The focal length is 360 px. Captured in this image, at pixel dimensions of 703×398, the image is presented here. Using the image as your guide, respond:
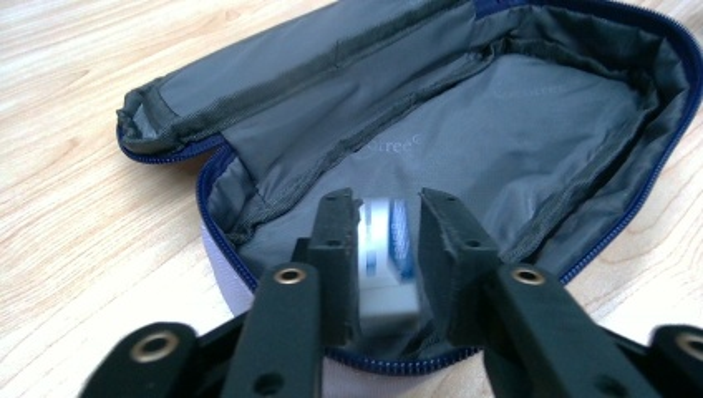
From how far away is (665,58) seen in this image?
160 mm

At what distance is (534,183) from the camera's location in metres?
0.158

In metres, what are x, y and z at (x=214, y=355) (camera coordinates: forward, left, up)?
(0.064, 0.024, -0.028)

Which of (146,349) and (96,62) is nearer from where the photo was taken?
(146,349)

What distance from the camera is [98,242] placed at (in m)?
0.161

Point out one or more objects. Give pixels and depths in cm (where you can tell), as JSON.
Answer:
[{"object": "blue zipper", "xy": [216, 174], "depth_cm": 14.0}, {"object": "blue-printed sleeve", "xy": [385, 259]}]

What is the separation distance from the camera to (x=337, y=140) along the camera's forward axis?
0.176 metres

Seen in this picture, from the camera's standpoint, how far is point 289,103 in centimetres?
15.8

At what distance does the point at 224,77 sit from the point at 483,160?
13.3cm

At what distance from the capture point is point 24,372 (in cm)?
13.1

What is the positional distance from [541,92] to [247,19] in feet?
0.677

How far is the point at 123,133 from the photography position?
172mm

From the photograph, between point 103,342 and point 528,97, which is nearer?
point 103,342

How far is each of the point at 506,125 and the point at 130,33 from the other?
264mm

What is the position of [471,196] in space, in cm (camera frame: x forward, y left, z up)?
(15.9, -5.3, 0.1)

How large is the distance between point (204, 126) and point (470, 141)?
0.399 ft

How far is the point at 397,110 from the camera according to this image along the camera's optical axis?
188 mm

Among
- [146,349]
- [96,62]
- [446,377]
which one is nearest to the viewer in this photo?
[146,349]
